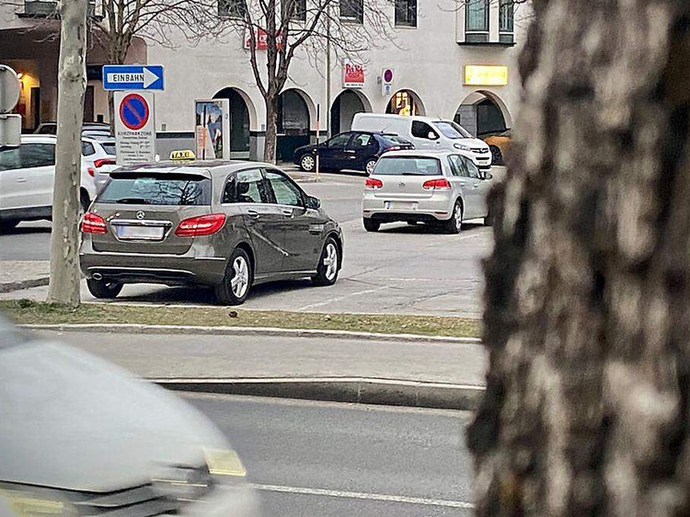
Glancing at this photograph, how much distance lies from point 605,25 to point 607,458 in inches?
16.4

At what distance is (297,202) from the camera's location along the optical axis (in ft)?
55.8

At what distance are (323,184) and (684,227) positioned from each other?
39.4 m

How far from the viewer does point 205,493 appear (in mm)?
4481

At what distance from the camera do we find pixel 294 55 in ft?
162

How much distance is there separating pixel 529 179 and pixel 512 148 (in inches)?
2.3

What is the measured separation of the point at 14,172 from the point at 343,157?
22437 millimetres

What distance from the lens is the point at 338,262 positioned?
17939 millimetres

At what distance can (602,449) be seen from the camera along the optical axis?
1.31 m

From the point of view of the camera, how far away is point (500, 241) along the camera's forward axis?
148 cm

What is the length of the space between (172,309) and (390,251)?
8.08 metres

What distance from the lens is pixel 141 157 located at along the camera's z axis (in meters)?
18.2

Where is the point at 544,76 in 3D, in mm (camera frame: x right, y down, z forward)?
(205, -187, 1395)

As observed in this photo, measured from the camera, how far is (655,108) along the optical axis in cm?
126

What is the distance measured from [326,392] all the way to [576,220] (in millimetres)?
8691

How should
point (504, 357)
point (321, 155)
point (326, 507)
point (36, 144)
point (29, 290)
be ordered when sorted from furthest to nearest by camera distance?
point (321, 155) → point (36, 144) → point (29, 290) → point (326, 507) → point (504, 357)

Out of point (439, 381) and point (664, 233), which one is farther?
point (439, 381)

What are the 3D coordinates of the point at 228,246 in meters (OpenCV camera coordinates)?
(-1.30, -0.14, 15.30)

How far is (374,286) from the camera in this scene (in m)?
17.8

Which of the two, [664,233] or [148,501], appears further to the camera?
[148,501]

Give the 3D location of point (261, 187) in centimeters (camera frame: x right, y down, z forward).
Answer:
(-99, -85, 1628)

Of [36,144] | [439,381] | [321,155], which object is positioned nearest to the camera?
[439,381]
